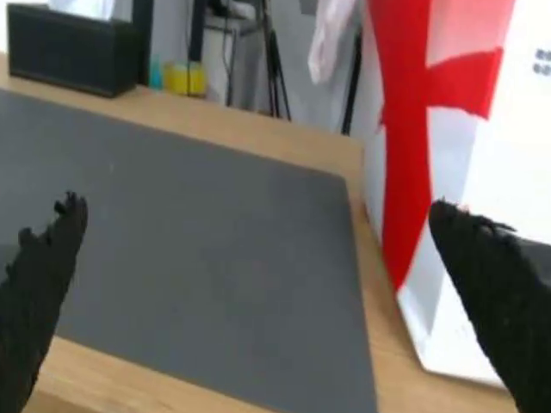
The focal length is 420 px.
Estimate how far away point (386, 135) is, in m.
0.335
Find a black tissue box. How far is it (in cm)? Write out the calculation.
Pixel: (65, 50)
Edge pixels: (8, 36), (137, 63)
Apparent size = sqrt((137 - 8)**2 + (63 - 36)**2) = 132 px
Actual size ~ 23.6 cm
Distance from the camera = focal length * actual size / apparent size = 420 * 23.6 / 132 = 75.1 cm
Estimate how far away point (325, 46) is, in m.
0.342
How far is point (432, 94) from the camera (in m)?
0.271
